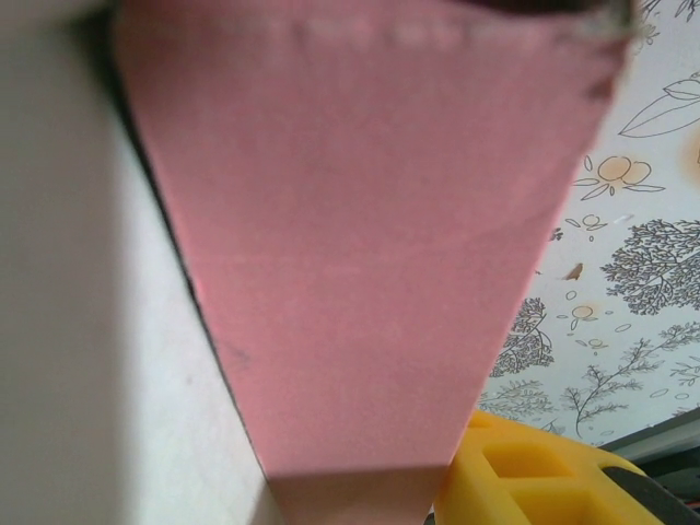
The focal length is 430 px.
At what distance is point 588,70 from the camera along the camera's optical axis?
36 millimetres

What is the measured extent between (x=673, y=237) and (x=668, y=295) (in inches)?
1.38

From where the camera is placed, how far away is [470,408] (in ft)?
0.206

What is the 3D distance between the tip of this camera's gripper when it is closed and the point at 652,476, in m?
0.318

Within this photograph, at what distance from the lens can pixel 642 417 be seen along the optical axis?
0.852 feet

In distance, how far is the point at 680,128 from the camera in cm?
14.2

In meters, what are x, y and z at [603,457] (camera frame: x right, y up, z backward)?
(0.039, -0.030, -0.065)

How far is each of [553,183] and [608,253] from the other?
0.550 feet

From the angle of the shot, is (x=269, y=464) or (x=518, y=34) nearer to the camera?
(x=518, y=34)

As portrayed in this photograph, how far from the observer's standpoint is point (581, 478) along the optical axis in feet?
0.198

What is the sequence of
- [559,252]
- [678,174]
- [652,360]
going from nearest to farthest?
[678,174] < [559,252] < [652,360]

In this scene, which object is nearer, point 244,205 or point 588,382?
point 244,205

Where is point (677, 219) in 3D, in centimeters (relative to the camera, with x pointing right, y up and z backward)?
(12.6, 1.7, -16.4)

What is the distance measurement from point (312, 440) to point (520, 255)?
0.042 metres

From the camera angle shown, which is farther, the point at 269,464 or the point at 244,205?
the point at 269,464

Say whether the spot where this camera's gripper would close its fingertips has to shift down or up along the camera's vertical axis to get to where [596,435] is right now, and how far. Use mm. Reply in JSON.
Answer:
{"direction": "down", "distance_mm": 82}

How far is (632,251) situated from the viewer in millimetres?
179

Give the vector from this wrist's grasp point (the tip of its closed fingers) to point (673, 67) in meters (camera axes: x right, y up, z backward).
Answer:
(0.098, 0.096, -0.037)

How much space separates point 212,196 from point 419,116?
2.0 centimetres

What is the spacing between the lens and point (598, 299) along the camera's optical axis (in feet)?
0.662

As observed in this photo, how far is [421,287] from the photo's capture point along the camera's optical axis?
0.049 meters

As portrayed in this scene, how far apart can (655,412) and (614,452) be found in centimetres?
6.0

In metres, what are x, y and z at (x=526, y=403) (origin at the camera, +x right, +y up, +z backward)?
(0.113, -0.092, -0.278)

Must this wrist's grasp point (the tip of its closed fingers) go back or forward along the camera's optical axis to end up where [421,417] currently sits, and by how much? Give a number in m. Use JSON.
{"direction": "back", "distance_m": 0.030}

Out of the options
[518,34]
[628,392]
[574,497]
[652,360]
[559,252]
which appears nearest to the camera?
[518,34]

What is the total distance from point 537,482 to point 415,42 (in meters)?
0.059

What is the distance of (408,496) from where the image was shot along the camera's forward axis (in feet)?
0.258
